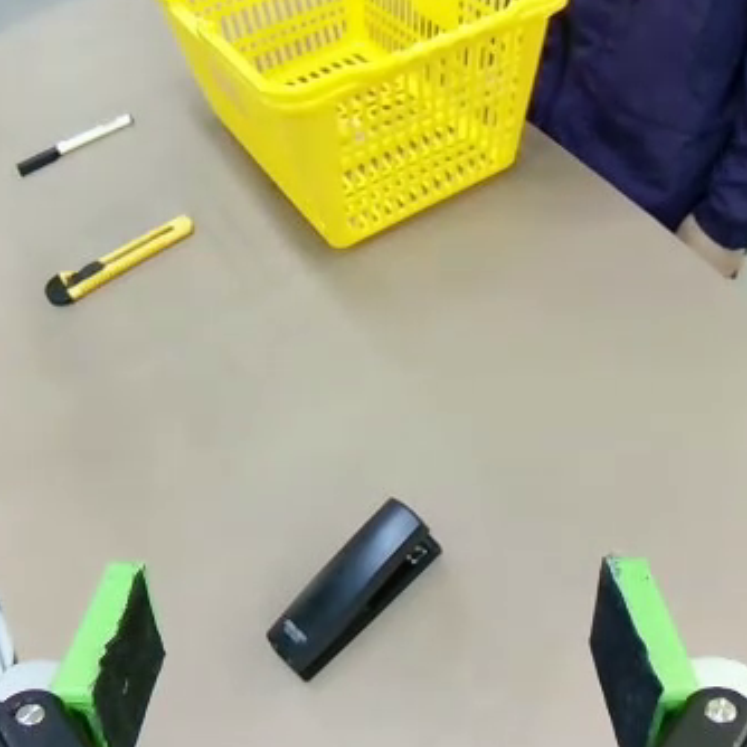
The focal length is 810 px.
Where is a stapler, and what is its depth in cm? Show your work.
Pixel: (354, 587)
Edges: (282, 657), (420, 520)
Apparent size = sqrt((420 - 282)^2 + (657 - 520)^2) = 194 px
Physical size: about 11.3 cm
Distance from the camera = focal length * physical size / apparent size = 810 * 11.3 / 194 = 47.2 cm
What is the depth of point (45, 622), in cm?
49.4
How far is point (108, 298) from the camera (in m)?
0.677
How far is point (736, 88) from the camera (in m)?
0.720
